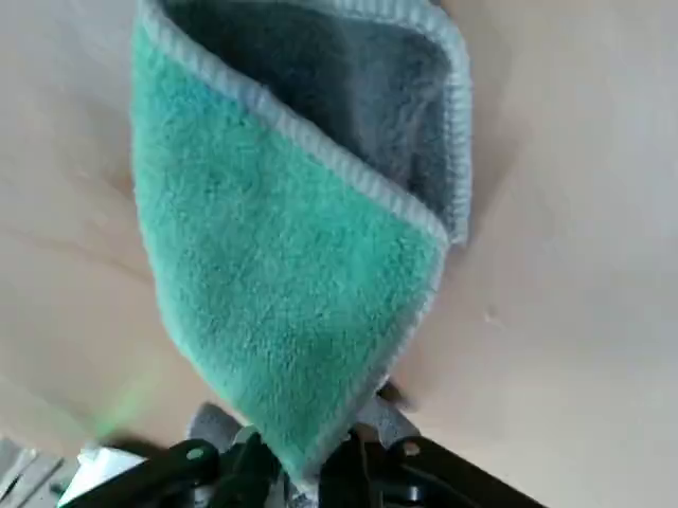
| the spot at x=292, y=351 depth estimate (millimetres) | 103 |
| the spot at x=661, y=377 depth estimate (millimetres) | 140 |
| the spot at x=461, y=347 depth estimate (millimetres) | 161 |
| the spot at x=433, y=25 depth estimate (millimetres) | 86 |
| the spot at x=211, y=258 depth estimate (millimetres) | 105 |
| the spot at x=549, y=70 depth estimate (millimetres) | 87 |
